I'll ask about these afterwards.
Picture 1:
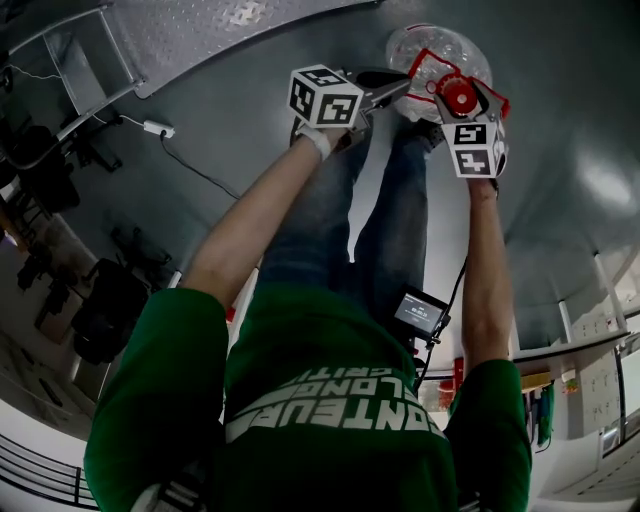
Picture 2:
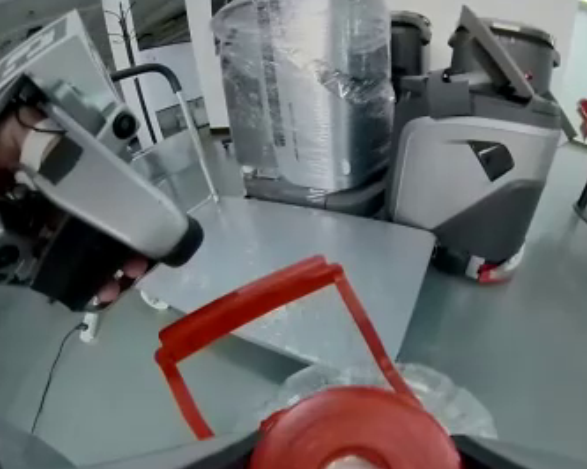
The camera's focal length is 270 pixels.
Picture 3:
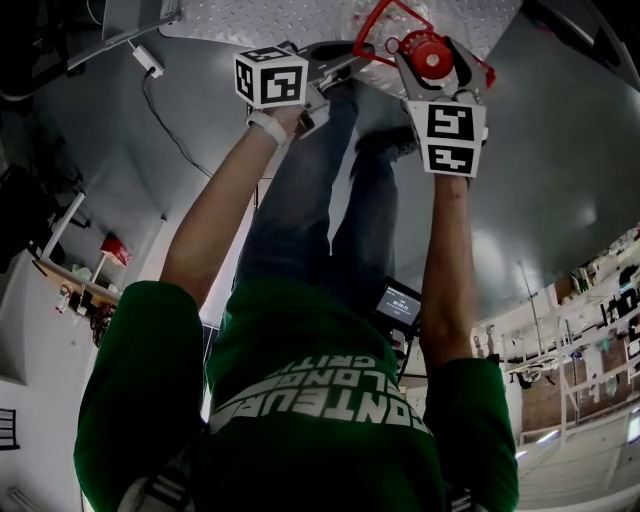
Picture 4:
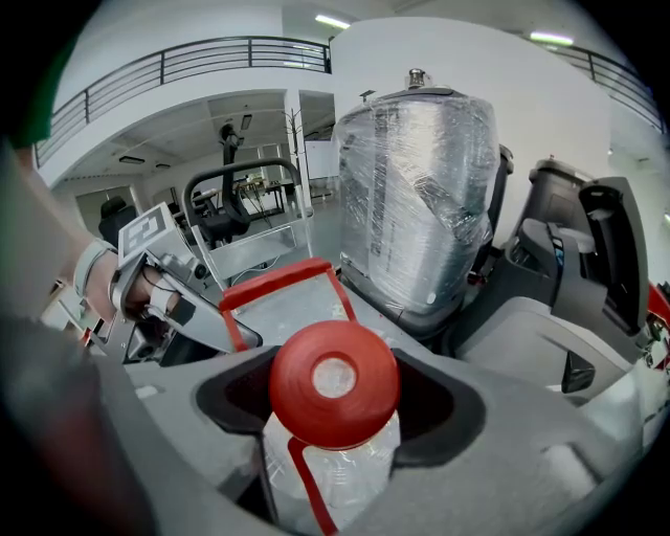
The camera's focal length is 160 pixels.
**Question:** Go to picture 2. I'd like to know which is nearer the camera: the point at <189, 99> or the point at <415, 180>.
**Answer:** point at <415, 180>

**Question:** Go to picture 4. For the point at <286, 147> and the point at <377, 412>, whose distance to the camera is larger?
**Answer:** point at <286, 147>

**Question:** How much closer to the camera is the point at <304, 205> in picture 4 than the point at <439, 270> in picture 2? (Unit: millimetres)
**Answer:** 260

